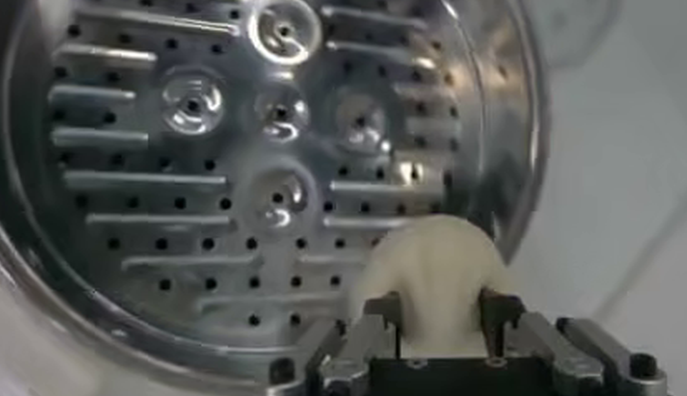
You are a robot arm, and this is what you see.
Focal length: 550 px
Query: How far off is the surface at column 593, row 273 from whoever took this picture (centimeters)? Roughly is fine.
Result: Around 57 cm.
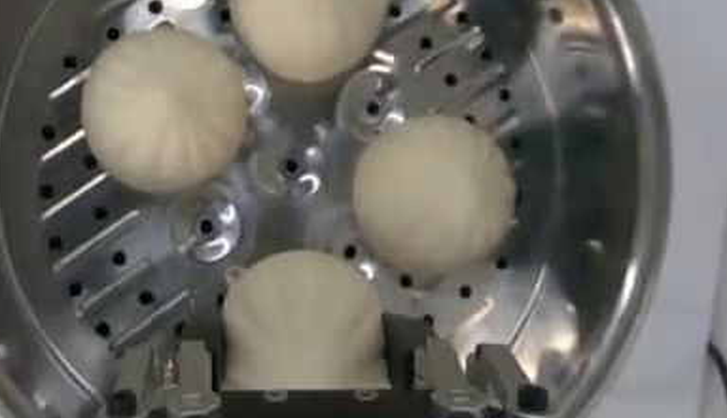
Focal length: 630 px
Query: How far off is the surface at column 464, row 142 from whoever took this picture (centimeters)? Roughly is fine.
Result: Around 28 cm.
